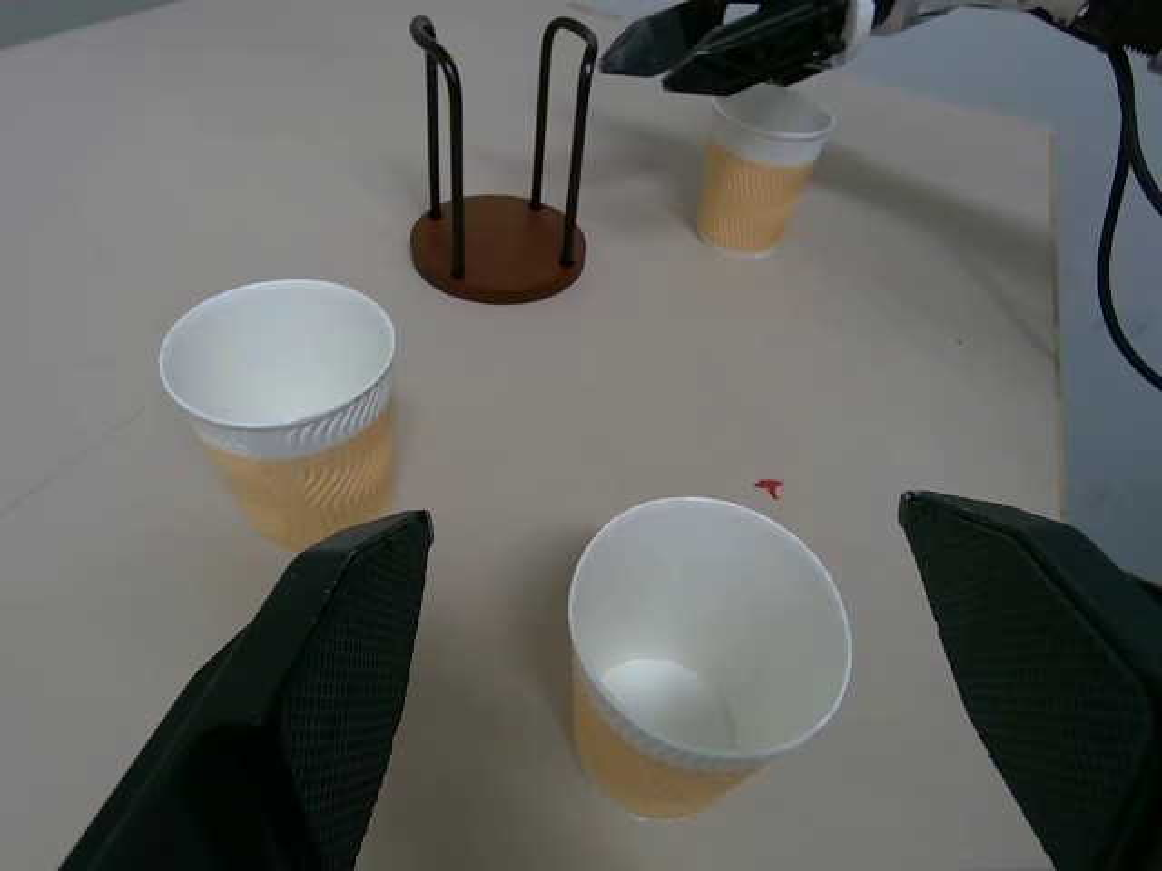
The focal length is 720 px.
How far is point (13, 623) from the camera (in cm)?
24.2
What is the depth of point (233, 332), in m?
0.245
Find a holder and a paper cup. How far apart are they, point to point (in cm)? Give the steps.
Holder: at (505, 249), depth ≈ 40.4 cm
Paper cup: at (709, 621), depth ≈ 23.4 cm
Gap in the image plane ≈ 18.7 cm
Depth gap = 40.4 - 23.4 = 17.0 cm
Distance = √(gap in the image plane² + depth gap²) = √(18.7² + 17.0²) = 25.3 cm
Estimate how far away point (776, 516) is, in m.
0.306
